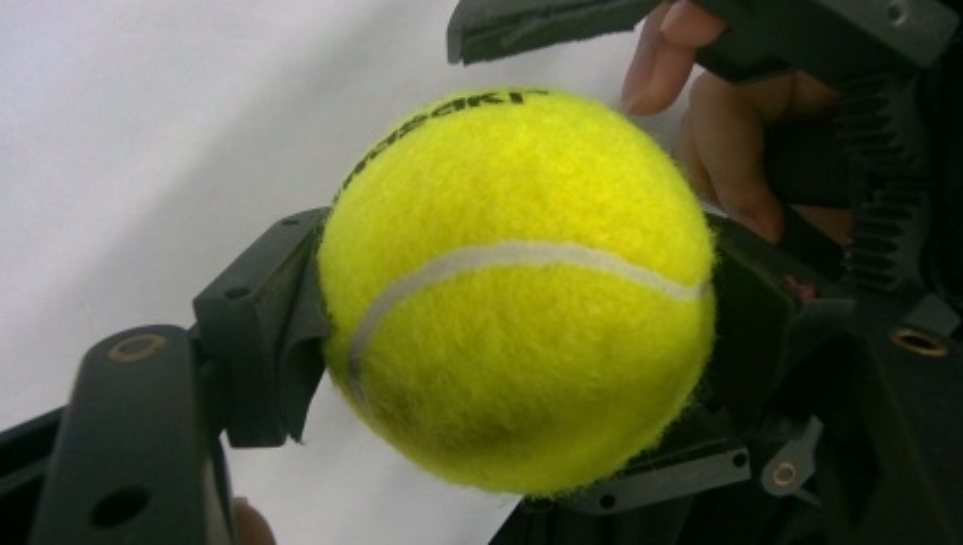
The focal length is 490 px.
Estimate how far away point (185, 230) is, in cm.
15.0
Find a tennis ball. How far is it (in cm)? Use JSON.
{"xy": [516, 250], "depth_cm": 5.5}
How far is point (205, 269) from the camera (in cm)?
15.3
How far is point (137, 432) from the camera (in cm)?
5.1
